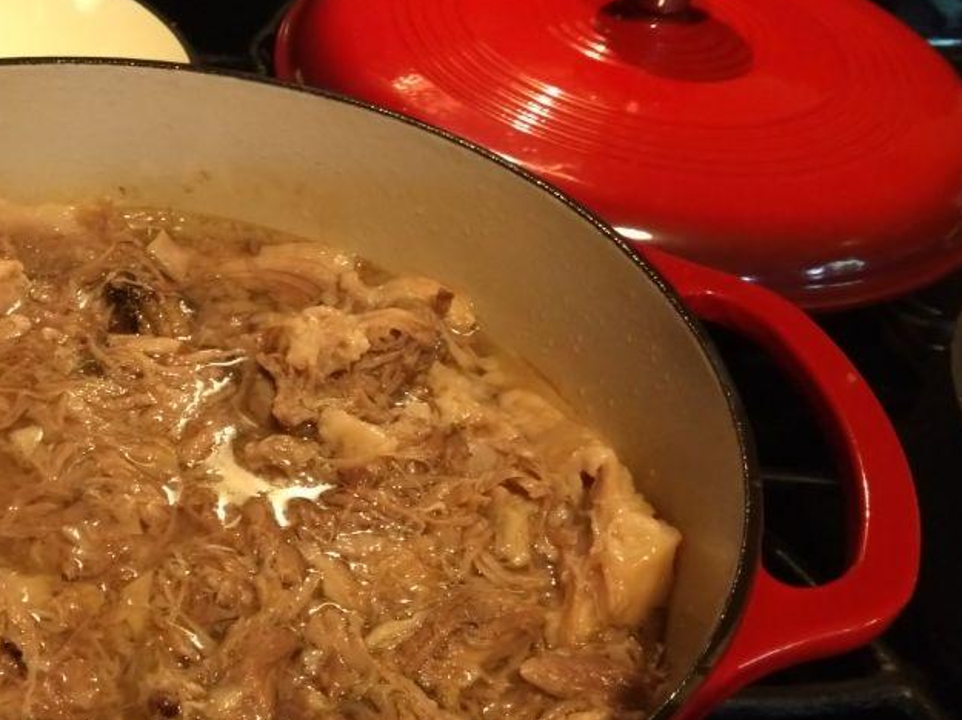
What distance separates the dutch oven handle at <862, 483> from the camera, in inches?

Estimated at 17.7 in.

